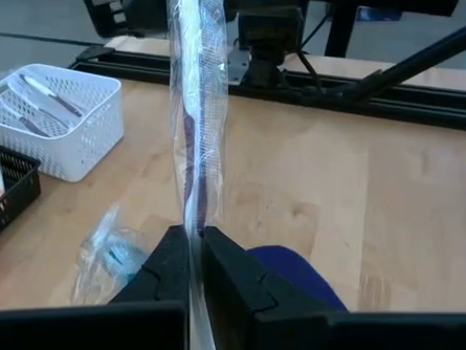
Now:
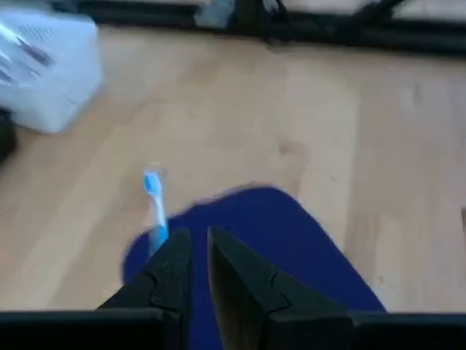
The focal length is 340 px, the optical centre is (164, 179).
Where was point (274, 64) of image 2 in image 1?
[286, 125]
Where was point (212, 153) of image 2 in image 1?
[226, 210]
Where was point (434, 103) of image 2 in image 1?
[440, 171]
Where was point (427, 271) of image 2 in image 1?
hidden
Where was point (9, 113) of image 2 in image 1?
[34, 161]
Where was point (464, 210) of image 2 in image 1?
out of view
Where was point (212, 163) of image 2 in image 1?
[226, 221]
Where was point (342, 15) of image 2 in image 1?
[350, 81]
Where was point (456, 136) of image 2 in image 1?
[463, 206]
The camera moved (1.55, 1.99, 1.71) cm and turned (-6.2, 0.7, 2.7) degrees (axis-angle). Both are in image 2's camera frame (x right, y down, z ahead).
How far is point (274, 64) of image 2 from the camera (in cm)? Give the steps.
In image 1: (286, 125)
Lens distortion: small
With the camera's turn undone = (286, 125) rotated by (6.2, -0.7, -2.7) degrees = (281, 81)
Disparity in y = 81 − 64 = 17 px
Pixels from centre = 81 − 179 = -98 px
Depth = (focal length × move down − pixels from centre × move ahead) ÷ disparity = (340 × 1.99 − (-98) × 1.71) ÷ 17 = (676.6 − (-167.58)) ÷ 17 = 844.18 ÷ 17 = 49.7 cm
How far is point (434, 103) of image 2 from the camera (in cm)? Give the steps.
In image 1: (440, 171)
Lens distortion: too large to triangulate
Estimated depth ≈ 40.4 cm
